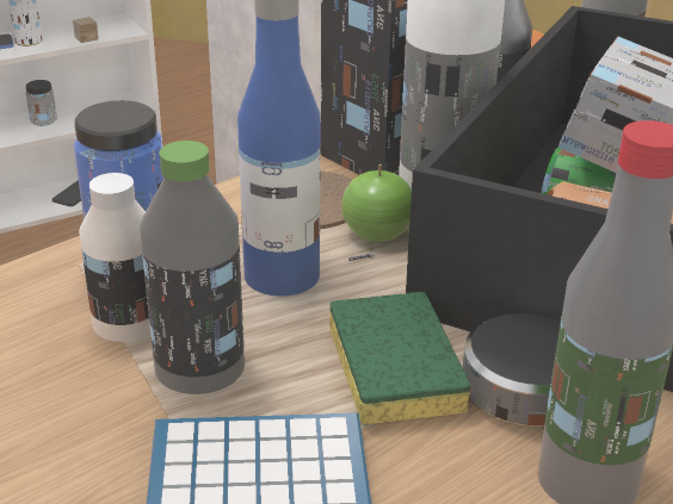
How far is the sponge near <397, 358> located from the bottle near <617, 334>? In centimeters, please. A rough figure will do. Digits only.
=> 18
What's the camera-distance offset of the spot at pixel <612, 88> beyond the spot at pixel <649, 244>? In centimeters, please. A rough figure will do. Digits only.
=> 23
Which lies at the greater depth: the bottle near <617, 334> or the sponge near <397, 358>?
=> sponge
